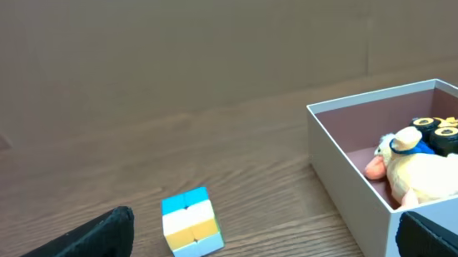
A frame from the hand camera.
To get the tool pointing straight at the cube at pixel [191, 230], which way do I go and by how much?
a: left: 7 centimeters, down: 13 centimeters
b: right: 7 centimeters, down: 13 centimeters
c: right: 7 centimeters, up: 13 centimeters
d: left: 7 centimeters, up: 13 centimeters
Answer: a
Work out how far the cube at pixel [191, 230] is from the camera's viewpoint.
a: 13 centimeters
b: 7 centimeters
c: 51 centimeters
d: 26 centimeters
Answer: d
